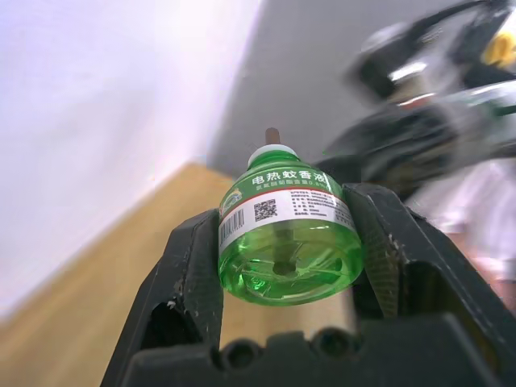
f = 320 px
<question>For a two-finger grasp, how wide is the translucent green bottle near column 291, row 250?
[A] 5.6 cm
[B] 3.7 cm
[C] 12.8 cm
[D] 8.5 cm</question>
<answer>B</answer>
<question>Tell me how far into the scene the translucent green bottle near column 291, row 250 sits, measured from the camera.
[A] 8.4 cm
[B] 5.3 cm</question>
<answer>A</answer>
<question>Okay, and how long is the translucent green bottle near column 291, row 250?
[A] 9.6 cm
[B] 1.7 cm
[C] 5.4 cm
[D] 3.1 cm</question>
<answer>C</answer>
